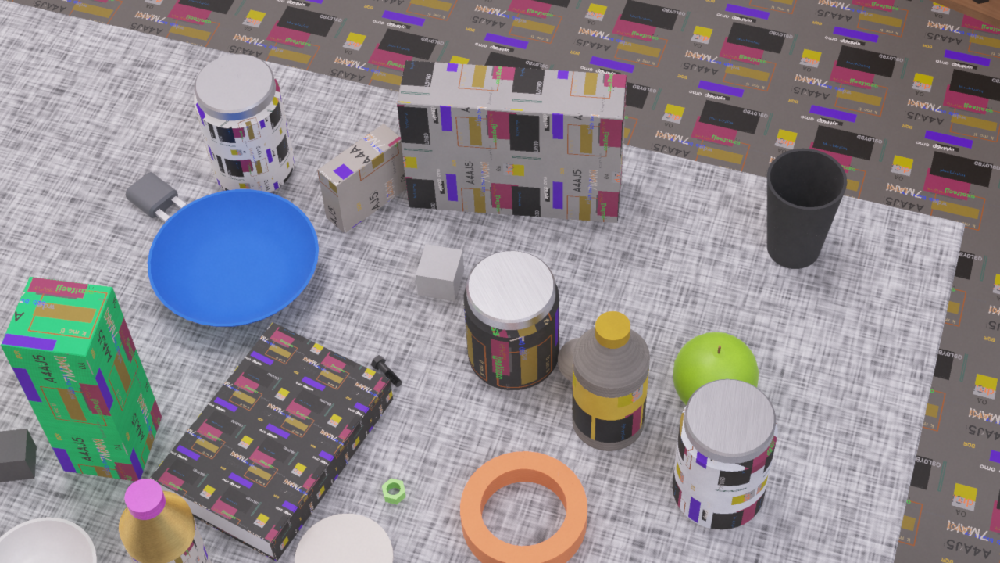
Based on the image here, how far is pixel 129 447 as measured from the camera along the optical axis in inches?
56.11

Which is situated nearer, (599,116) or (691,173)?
(599,116)

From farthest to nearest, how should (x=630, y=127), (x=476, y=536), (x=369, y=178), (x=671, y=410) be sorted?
(x=630, y=127), (x=369, y=178), (x=671, y=410), (x=476, y=536)

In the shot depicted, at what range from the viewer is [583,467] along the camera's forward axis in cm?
146.1

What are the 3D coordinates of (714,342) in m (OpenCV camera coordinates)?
(0.193, 0.055, 1.452)

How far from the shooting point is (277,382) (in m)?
1.482

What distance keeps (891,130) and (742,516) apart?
4.169ft

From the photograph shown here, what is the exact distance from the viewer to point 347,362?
149.3 cm

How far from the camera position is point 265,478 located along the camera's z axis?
4.668 feet

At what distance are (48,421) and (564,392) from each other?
46.6cm

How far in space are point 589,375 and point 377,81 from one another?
1.324m

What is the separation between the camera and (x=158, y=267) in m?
1.572

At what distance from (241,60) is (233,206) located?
14.6 centimetres

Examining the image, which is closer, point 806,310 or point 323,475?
point 323,475

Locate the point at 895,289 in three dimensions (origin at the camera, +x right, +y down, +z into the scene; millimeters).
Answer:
(385, 8, 1566)

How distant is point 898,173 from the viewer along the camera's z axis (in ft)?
8.114

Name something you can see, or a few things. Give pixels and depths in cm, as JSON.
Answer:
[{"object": "box", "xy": [83, 378], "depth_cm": 132.6}, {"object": "jar", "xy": [512, 320], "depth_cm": 142.0}]

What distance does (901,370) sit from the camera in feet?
4.961
